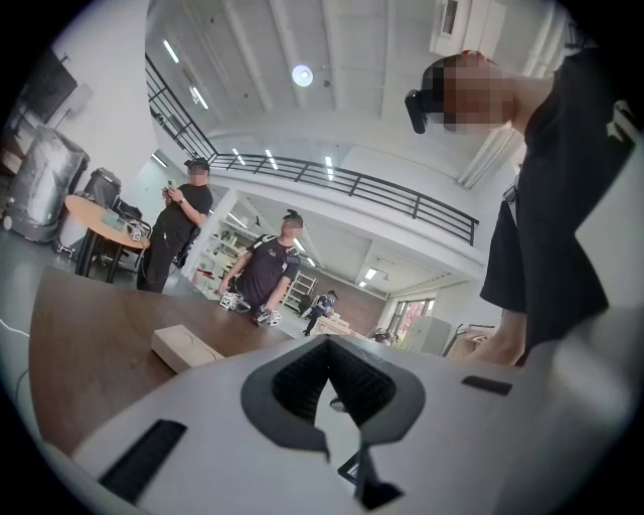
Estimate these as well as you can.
Q1. What's the distance from my viewpoint to the spot at column 428, row 266?
A1. The spot at column 428, row 266 sits about 3.07 m away.

Q2. What's the distance from my viewpoint to the spot at column 410, row 156?
A2. The spot at column 410, row 156 sits about 3.12 m away.

Q3. What's the distance from my viewpoint to the spot at column 372, row 213?
A3. The spot at column 372, row 213 sits about 2.36 m away.

Q4. What's the distance from my viewpoint to the spot at column 188, row 289?
A4. The spot at column 188, row 289 sits about 2.42 m away.

